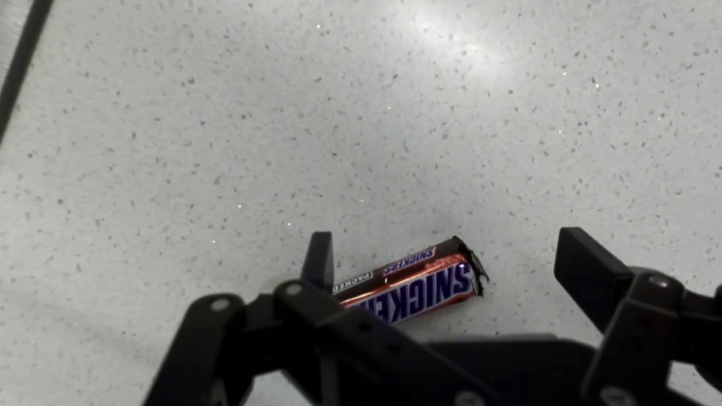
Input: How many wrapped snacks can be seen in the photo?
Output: Just one
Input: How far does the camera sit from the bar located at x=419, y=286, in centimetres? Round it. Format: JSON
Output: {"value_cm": 22}
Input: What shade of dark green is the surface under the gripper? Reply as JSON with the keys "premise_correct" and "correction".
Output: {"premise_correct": false, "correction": "The surface is not dark green; it is pale grey or off-white with small specks."}
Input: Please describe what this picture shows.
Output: A Snickers in its wrapper lies on a pale speckled surface, partly hidden behind the black parts of a gripper.
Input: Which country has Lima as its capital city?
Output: Peru
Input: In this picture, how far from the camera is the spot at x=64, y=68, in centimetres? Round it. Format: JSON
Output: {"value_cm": 21}
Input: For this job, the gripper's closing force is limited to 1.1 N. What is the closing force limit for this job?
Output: The closing force is limited to 1.1 N.
